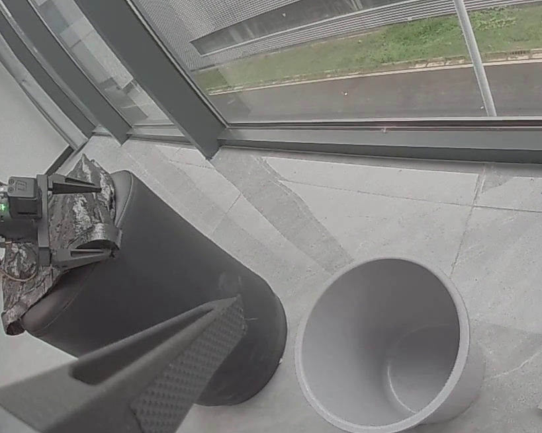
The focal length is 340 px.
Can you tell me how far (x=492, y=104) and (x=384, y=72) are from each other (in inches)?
10.81

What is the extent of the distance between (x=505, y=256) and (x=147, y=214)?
24.72 inches

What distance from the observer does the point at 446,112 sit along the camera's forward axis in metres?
0.73

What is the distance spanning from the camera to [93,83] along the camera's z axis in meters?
2.51

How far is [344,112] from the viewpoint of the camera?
3.185 ft

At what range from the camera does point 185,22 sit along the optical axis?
3.435 ft

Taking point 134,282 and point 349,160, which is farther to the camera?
point 349,160

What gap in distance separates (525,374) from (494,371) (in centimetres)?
5.2

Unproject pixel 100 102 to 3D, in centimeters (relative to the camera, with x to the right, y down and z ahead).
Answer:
(-136.0, -78.7, 259.1)

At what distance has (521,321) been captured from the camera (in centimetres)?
48.0

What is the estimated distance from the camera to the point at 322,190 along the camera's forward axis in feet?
3.25

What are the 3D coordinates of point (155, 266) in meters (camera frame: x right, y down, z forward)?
(-0.179, 0.079, 0.558)

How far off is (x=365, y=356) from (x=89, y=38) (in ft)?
7.30

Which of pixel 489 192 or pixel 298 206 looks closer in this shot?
pixel 489 192

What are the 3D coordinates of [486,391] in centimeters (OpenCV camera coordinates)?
(31.4, 30.5, 47.0)

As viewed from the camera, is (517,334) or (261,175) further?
(261,175)

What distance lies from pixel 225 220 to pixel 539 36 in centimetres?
105.3

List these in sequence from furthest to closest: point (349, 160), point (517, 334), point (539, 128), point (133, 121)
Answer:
1. point (133, 121)
2. point (349, 160)
3. point (539, 128)
4. point (517, 334)

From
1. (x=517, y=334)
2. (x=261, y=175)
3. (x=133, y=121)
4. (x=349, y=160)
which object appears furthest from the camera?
(x=133, y=121)

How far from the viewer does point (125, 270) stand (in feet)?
1.72

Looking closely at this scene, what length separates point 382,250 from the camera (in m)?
0.76

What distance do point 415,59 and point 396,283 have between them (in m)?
0.49

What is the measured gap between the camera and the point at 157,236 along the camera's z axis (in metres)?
0.57
